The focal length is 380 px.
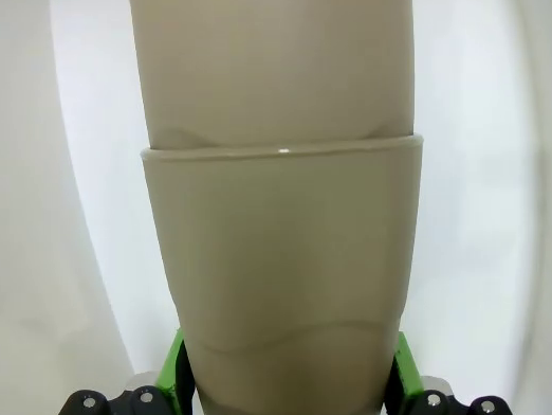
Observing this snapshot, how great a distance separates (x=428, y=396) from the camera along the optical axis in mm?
89

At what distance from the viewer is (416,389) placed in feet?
0.303

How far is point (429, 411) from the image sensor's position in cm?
8.3

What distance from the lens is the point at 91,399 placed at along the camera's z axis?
3.25 inches
